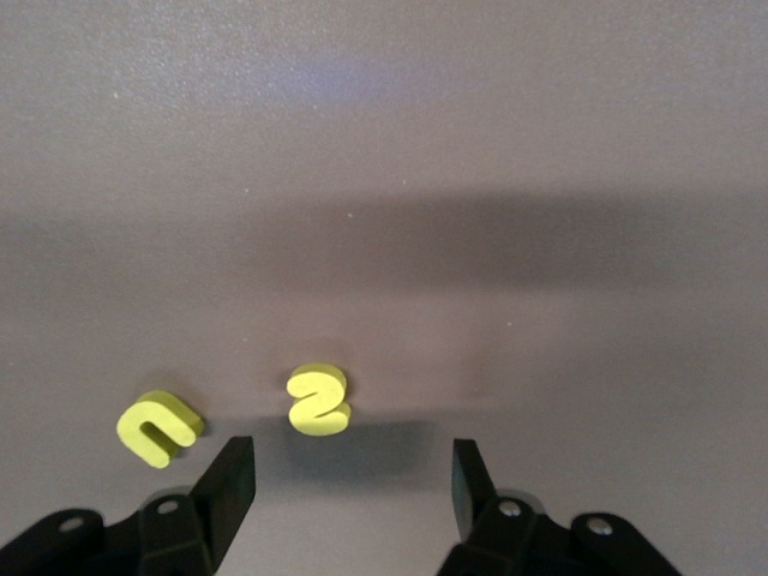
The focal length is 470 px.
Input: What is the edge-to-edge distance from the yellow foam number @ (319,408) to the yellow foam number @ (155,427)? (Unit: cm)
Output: 3.3 centimetres
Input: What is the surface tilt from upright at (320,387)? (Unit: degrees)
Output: 86 degrees
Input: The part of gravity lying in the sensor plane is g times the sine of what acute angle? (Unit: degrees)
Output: 18 degrees
